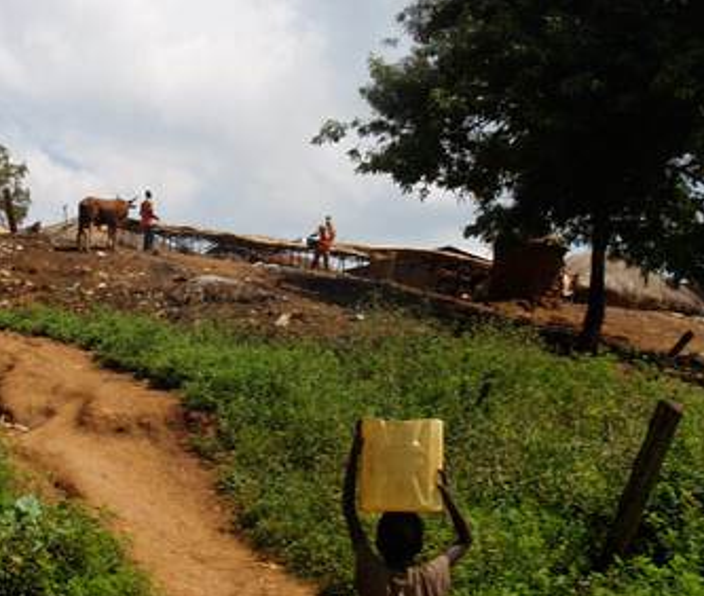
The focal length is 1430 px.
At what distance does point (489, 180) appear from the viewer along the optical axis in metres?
23.2

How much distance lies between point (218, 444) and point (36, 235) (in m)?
13.3

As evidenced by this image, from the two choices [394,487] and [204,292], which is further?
[204,292]

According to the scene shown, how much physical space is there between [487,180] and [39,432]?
11069 mm

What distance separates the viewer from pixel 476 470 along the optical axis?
1318 centimetres

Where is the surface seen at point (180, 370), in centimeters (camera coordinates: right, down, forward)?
(-195, 83, 1616)

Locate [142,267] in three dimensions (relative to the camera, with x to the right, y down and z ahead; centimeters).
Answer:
(-345, -51, 2340)

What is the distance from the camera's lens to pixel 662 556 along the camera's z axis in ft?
37.5

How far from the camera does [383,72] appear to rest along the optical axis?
2437 cm

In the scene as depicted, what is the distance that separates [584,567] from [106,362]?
25.6 ft

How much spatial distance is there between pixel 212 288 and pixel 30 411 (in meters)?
7.32

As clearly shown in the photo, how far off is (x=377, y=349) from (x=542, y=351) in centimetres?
204

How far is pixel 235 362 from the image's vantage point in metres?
16.3

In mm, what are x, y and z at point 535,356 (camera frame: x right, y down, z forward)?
(2151, 682, 17141)

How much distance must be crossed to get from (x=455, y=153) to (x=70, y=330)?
7.69m

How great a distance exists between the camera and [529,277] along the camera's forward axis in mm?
27633

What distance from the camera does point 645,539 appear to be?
11561mm

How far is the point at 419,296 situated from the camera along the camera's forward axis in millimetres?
25043

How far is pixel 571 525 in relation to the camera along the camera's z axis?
11750 mm
